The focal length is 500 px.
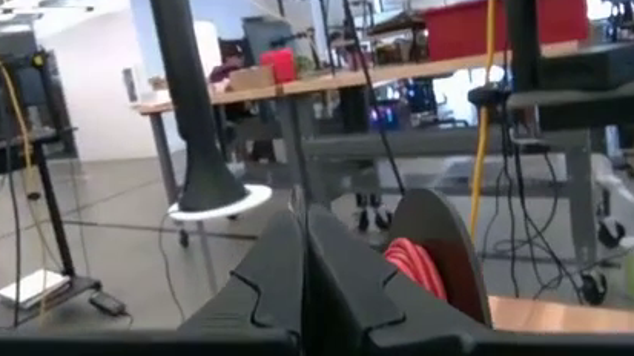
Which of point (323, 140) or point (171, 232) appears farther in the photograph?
point (171, 232)

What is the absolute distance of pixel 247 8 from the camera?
16.833 ft

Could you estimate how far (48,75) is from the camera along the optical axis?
2238 millimetres

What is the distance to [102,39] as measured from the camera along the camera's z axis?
17.940ft

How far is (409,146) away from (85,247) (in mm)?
2488

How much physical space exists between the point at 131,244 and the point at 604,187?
279.0cm

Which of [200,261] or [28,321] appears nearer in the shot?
[28,321]

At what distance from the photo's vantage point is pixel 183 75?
5.529ft

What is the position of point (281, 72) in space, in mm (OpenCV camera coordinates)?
(-186, -540, 2523)

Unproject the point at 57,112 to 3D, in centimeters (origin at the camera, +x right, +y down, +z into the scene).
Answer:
(-126.9, -31.7, 227.5)

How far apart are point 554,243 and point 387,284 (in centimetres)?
237.7

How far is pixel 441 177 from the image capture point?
247.0cm

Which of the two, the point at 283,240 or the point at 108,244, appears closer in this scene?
the point at 283,240

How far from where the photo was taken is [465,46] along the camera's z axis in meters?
1.88

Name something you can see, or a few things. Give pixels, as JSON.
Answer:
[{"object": "cord", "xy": [419, 272]}]

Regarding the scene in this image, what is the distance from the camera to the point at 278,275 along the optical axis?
7.4 cm

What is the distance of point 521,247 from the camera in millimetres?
2400

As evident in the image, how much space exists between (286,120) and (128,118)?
3787 mm
